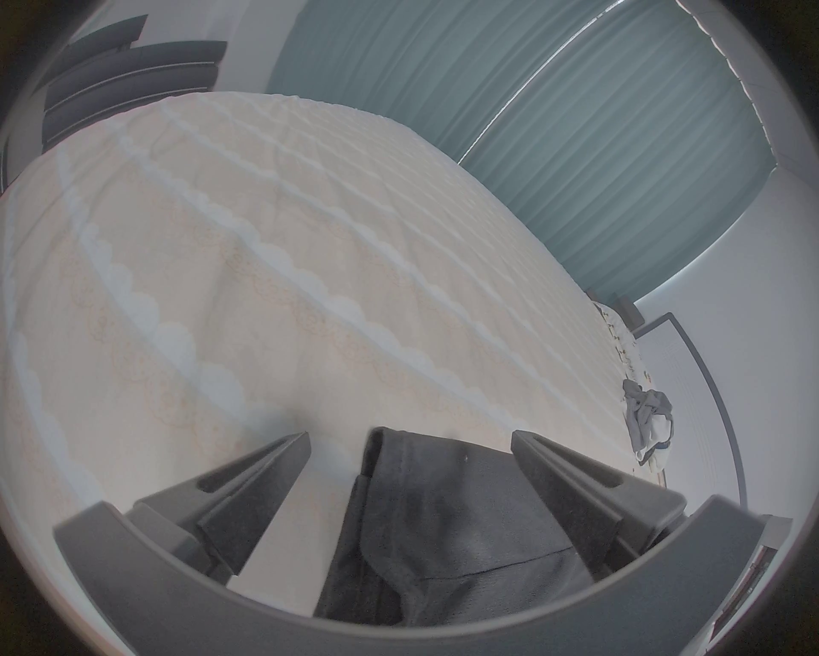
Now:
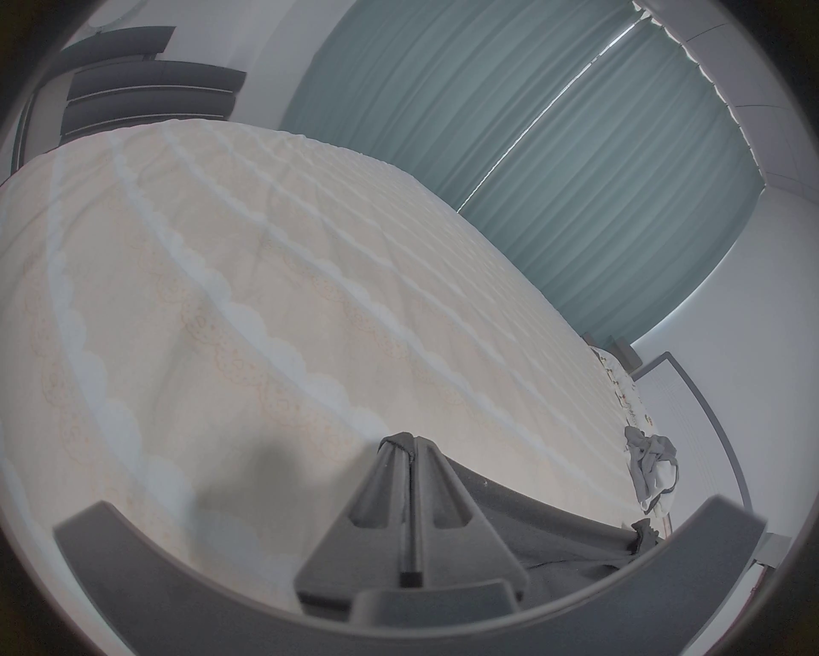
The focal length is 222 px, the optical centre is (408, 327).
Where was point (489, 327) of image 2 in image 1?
[487, 269]
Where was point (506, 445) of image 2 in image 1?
[502, 368]
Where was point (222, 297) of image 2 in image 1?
[251, 240]
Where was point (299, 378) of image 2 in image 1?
[324, 298]
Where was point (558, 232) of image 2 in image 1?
[562, 185]
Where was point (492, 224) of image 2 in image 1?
[494, 175]
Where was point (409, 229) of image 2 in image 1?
[409, 179]
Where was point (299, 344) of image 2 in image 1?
[321, 273]
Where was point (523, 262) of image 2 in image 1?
[526, 214]
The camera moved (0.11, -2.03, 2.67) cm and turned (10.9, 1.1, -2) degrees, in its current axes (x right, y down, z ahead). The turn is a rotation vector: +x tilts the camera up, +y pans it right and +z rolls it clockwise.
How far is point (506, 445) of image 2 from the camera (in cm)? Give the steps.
Same point in image 1: (502, 368)
Lens distortion: too large to triangulate
Depth ≈ 16.6 cm
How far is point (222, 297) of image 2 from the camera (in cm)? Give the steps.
Same point in image 1: (251, 240)
Lens distortion: too large to triangulate
Depth ≈ 9.9 cm
